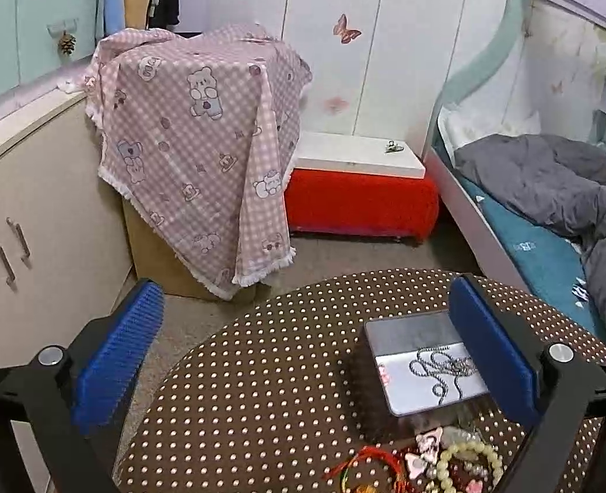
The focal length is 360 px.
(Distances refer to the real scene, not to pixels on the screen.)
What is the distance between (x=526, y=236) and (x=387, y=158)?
2.208 ft

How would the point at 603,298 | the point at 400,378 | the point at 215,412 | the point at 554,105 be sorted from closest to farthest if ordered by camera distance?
the point at 400,378 < the point at 215,412 < the point at 603,298 < the point at 554,105

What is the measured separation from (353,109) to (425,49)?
1.433 feet

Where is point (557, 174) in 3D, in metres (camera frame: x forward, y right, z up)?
(1.141, 0.999, 0.233)

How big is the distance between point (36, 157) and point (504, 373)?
31.24 inches

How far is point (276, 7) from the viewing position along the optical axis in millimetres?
1243

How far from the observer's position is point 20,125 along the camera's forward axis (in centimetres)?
51.9

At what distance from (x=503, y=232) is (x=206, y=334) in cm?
102.4

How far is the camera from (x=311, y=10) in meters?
1.255

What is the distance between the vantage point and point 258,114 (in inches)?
32.04

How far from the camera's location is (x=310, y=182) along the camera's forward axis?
54.18 inches

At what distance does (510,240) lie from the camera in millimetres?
1020

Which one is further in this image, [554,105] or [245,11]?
[554,105]

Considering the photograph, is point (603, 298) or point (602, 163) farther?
point (602, 163)

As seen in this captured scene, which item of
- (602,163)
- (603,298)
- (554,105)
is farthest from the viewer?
(554,105)

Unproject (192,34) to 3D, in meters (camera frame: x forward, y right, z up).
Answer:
(1.220, -0.457, 0.835)

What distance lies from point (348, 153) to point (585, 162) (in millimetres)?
1096

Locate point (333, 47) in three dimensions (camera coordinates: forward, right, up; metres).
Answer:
(1.360, 0.133, 0.838)

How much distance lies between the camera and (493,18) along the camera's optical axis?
49.02 inches

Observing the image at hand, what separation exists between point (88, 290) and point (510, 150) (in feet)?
5.300

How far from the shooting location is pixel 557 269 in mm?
911

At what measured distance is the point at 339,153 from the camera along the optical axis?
143.1 centimetres

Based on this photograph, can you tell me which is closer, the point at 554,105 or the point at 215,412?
the point at 215,412
